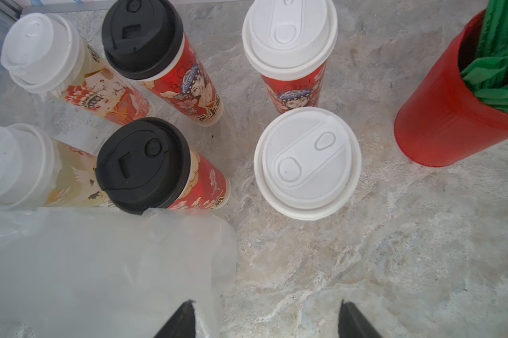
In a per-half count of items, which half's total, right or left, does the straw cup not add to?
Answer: left
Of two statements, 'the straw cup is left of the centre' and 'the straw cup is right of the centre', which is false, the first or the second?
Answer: the first
